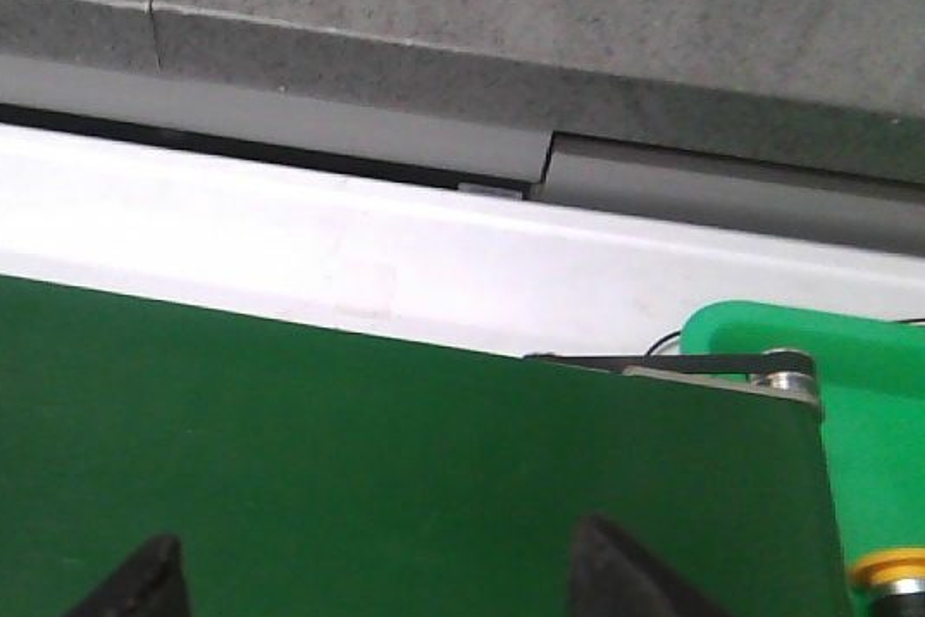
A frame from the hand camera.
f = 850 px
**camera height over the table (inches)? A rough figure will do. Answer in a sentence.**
The camera is at 13in.

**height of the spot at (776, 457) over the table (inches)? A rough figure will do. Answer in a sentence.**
It's 3in up.

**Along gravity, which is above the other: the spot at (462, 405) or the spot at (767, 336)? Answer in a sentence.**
It's the spot at (462, 405).

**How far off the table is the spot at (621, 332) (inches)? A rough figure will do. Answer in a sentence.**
Its height is 0in.

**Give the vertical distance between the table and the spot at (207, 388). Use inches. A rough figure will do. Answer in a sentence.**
Its height is 3in.

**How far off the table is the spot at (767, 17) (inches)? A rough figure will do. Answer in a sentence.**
It's 4in up.

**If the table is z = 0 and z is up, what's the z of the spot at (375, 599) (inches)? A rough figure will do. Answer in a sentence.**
It's 3in up.

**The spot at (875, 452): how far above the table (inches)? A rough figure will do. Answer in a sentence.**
It's 0in up.

